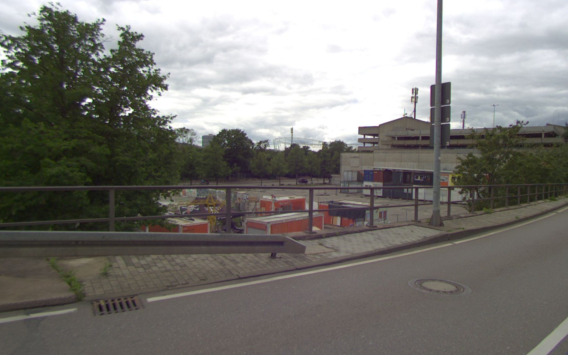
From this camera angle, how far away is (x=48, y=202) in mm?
13830

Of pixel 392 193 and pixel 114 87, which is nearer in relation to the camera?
pixel 114 87

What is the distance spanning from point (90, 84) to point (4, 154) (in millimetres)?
4408

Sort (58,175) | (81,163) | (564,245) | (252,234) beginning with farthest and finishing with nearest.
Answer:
(252,234), (81,163), (58,175), (564,245)

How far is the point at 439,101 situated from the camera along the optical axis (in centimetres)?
945

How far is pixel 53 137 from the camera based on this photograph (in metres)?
13.7

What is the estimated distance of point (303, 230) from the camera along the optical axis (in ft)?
85.3

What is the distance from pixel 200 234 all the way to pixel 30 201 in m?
14.0

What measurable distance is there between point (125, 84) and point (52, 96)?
3.08 meters

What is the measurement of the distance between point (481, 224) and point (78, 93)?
1518 cm

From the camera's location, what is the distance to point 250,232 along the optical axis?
81.1 ft

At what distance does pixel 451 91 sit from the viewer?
30.5 feet

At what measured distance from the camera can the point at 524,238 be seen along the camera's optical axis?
352 inches

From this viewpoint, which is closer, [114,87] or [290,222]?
[114,87]

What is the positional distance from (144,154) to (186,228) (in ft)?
34.9

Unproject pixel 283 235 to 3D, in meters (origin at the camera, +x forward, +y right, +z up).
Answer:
(24.38, -0.01, -3.82)

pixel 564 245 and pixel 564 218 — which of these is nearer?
pixel 564 245

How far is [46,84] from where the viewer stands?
49.5 ft

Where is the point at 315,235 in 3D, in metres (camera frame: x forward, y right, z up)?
(24.89, 2.22, -3.94)

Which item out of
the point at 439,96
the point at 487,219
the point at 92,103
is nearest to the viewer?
the point at 439,96

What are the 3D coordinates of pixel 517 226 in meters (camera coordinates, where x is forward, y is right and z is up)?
(11.14, 7.54, -1.53)

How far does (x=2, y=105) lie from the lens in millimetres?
13592

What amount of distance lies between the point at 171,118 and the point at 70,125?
14.2ft
